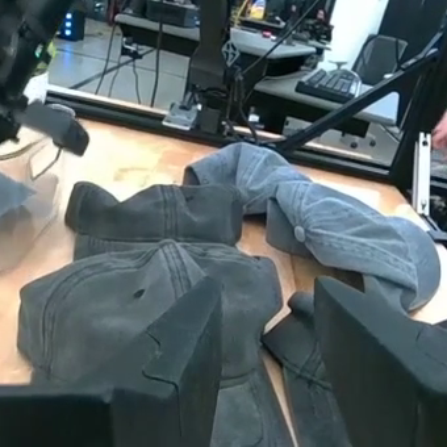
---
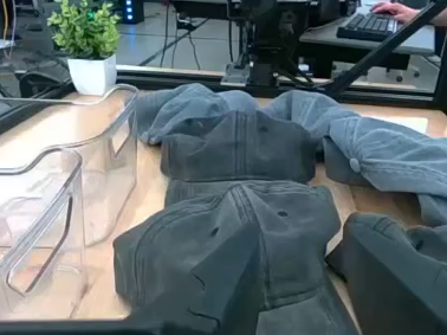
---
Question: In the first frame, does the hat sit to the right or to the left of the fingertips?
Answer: right

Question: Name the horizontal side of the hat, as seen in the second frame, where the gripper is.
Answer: left

